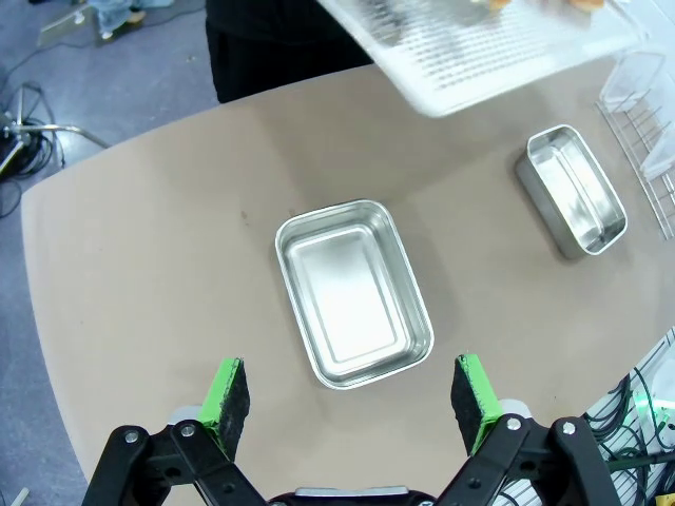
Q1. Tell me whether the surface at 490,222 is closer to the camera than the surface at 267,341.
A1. No

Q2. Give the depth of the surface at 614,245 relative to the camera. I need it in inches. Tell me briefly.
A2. In camera coordinates, the surface at 614,245 has a depth of 19.6 inches.

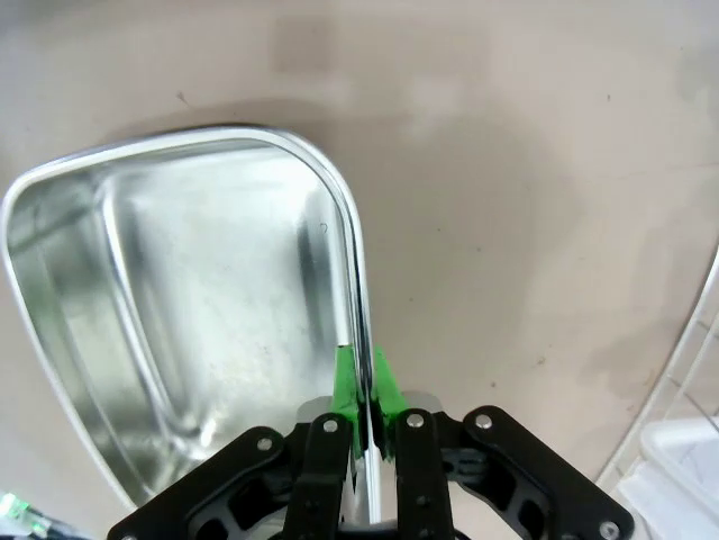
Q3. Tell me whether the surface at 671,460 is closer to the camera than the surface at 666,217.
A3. Yes

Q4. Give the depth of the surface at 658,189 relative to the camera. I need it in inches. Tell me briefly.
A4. In camera coordinates, the surface at 658,189 has a depth of 5.7 inches.

